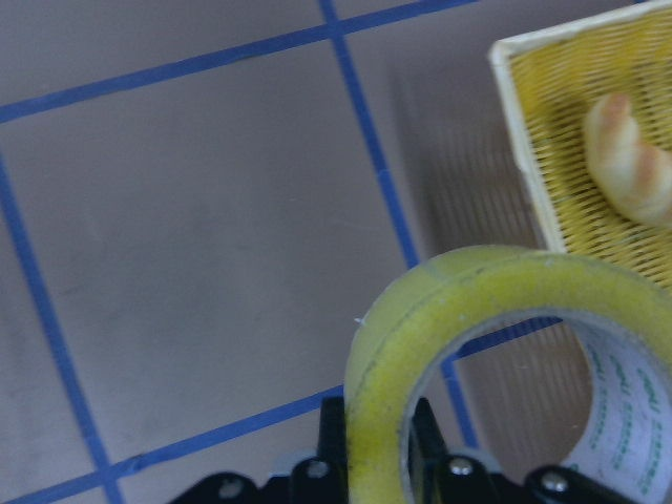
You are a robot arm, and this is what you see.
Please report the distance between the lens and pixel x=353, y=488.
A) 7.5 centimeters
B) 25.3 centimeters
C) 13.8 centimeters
C) 13.8 centimeters

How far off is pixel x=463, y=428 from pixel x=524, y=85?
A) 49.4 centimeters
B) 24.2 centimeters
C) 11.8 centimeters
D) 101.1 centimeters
B) 24.2 centimeters

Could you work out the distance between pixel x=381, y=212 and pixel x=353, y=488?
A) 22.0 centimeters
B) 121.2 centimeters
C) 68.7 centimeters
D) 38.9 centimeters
A) 22.0 centimeters

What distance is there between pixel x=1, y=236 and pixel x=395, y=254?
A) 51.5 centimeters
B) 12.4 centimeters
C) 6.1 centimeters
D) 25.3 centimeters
D) 25.3 centimeters

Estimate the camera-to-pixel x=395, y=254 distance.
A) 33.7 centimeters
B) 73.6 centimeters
A) 33.7 centimeters

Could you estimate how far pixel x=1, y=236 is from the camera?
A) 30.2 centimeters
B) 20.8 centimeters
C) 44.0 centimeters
A) 30.2 centimeters

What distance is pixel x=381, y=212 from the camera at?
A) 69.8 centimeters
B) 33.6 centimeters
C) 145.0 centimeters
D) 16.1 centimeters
B) 33.6 centimeters

